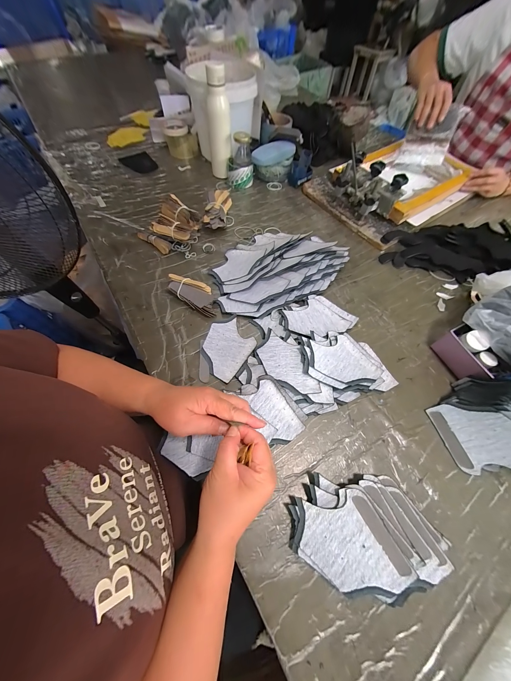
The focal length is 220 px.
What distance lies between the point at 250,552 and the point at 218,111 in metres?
0.998

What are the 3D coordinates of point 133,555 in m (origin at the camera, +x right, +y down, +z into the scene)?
(-0.107, 0.190, 0.196)

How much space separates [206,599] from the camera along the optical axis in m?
0.207

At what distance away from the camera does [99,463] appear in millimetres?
219

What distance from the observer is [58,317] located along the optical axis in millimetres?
768

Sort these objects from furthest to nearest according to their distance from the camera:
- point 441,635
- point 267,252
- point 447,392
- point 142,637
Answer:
point 267,252
point 447,392
point 441,635
point 142,637

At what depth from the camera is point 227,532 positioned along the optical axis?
215 millimetres

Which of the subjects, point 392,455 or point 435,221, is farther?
point 435,221

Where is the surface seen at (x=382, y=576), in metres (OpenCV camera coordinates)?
(0.153, 0.284, 0.268)

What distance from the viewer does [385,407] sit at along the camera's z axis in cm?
40.1

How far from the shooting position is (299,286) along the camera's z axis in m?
0.499

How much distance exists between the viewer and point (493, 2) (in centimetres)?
60.4

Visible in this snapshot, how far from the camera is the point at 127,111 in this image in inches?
36.39

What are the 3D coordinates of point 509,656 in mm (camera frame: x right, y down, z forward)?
(278, 345, 243)

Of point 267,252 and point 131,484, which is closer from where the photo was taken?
point 131,484

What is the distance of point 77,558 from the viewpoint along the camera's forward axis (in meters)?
0.167

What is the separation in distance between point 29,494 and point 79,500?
0.121 feet

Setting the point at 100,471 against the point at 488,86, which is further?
the point at 488,86

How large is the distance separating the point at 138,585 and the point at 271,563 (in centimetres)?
18.4

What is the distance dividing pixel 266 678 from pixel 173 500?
351 mm

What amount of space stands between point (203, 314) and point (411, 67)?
1011mm

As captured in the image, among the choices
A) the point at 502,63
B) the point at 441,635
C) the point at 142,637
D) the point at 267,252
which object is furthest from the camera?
the point at 502,63

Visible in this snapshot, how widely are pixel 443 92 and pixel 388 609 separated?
110.0 centimetres
